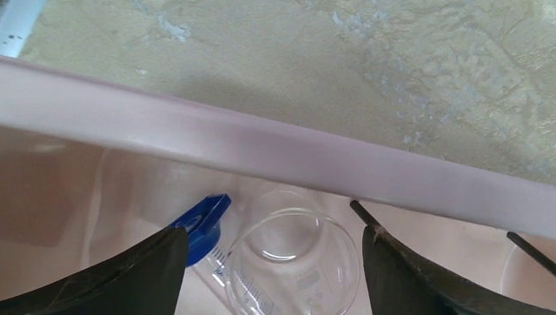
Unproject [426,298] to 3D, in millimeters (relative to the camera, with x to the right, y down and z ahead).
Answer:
(32, 30, 77)

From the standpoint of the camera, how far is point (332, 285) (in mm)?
228

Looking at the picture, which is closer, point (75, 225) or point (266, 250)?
point (75, 225)

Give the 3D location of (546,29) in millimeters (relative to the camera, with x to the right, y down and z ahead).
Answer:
(164, -78, 222)

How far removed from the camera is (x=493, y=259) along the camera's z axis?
23.1 centimetres

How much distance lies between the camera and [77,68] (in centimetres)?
21.1

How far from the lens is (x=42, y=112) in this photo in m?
0.073

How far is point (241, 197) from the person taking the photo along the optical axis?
8.54 inches

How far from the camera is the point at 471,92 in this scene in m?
0.224

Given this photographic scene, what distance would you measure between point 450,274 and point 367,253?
49mm

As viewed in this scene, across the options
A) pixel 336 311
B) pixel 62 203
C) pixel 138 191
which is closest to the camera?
pixel 62 203

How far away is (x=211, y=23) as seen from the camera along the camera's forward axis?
21.2 cm

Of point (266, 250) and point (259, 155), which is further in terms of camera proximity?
point (266, 250)

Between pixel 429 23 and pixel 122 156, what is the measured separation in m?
0.187

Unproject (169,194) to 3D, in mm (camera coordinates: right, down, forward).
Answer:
(-61, 21, 213)

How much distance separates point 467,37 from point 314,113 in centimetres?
10.3

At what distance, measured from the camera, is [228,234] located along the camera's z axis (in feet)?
0.718

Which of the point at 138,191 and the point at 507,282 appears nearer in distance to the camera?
the point at 138,191

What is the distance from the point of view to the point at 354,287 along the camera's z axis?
229 millimetres

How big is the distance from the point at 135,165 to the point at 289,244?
98 mm

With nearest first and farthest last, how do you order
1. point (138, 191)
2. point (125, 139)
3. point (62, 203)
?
point (125, 139)
point (62, 203)
point (138, 191)

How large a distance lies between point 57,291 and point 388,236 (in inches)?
3.81

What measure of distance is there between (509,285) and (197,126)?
24.2 centimetres
